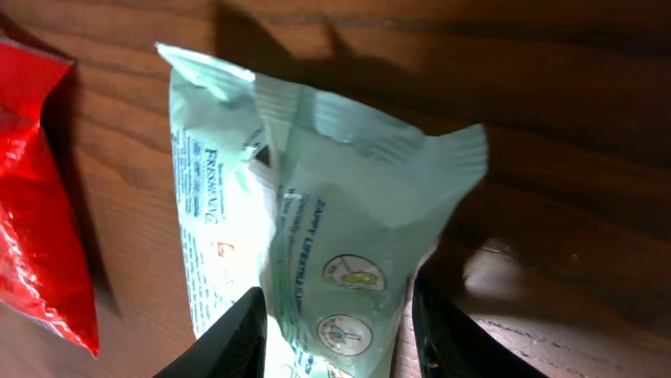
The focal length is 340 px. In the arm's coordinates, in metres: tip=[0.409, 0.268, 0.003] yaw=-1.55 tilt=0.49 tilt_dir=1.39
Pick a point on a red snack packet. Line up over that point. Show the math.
Red snack packet: pixel (45, 279)
Where the gripper would land: (331, 312)
Offset right in the picture ~ -0.149 m
Offset up in the picture ~ -0.031 m, ignoring height (the point only appears above the landing spot because of the viewpoint)
Picture right, in the arm's axes = (cos(yaw), sin(yaw)) = (cos(-1.55), sin(-1.55)) = (0.021, -1.000)
Picture up, in the arm's axes = (-sin(yaw), cos(yaw)) = (1.000, 0.021)
Move = offset right * picture right + offset up * picture up = -0.149 * (0.021, -1.000) + (-0.031) * (1.000, 0.021) = (-0.034, 0.148) m
New position = tip + move = (0.409, 0.268) + (-0.034, 0.148) = (0.375, 0.416) m
Distance to move = sqrt((-0.034)**2 + 0.148**2) = 0.152 m
Already lined up (within 0.02 m)? 0.152 >= 0.02, so no
